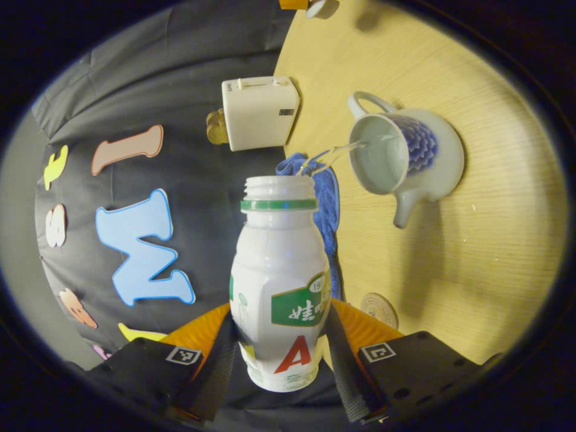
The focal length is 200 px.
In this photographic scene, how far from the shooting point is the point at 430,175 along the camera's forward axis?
96 millimetres

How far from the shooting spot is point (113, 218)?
43.9 centimetres

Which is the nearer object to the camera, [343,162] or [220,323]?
[220,323]

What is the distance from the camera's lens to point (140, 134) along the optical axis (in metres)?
0.486

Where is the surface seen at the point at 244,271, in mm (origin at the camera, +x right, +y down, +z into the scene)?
(-21, 31, 90)

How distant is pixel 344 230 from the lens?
0.330 meters

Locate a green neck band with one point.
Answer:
[280, 205]

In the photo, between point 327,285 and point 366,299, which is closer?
point 327,285

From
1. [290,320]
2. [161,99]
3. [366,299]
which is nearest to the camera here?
[290,320]

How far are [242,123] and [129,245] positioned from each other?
20.74 inches

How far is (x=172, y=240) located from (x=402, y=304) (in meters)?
0.561

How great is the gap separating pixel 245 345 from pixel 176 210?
502mm

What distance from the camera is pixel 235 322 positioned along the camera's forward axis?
0.323 ft

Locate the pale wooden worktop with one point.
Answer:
[467,251]

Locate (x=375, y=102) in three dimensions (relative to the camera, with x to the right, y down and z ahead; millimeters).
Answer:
(80, -115, 130)

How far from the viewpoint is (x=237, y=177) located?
52.5 centimetres

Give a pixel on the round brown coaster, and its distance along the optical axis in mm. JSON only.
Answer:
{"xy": [380, 310], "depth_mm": 236}

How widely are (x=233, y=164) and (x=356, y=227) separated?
0.405 meters

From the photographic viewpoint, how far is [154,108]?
0.496 metres

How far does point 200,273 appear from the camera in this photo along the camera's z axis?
0.482m
